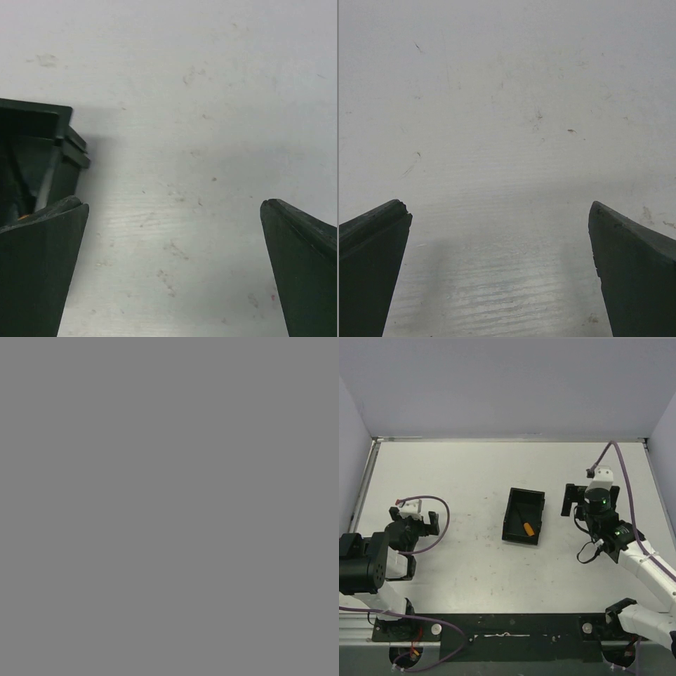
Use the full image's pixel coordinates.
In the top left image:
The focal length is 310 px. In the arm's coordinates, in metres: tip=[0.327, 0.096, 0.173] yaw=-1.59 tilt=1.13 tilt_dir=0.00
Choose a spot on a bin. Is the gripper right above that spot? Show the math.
Bin: at (9, 107)
Going straight down, the gripper lands at: (181, 228)
Error right in the image ≈ -0.152 m
Error up in the image ≈ 0.101 m
Image right, in the arm's axes = (cos(yaw), sin(yaw)) = (cos(-1.59), sin(-1.59)) = (-0.019, -1.000)
Image up, in the arm's axes = (-sin(yaw), cos(yaw)) = (1.000, -0.019)
Move = error right × image right + error up × image up = -0.152 × (-0.019, -1.000) + 0.101 × (1.000, -0.019) = (0.104, 0.150) m
New position = tip + move = (0.327, 0.096) + (0.104, 0.150) = (0.431, 0.246) m
Length of the move = √(0.104² + 0.150²) = 0.183 m
Lined up (within 0.02 m)? 0.183 ≥ 0.02, so no
